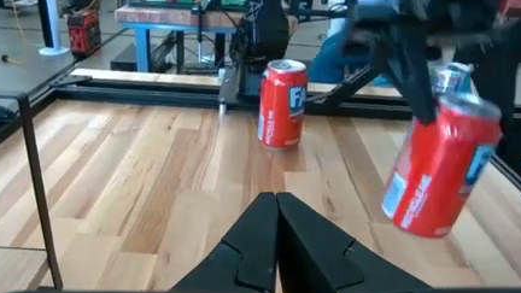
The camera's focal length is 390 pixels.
What distance separates the red can at (449, 146) from the camera? 30.2 cm.
What would a ruler say the red can at (449, 146) is, lengthwise? 12.8 cm.
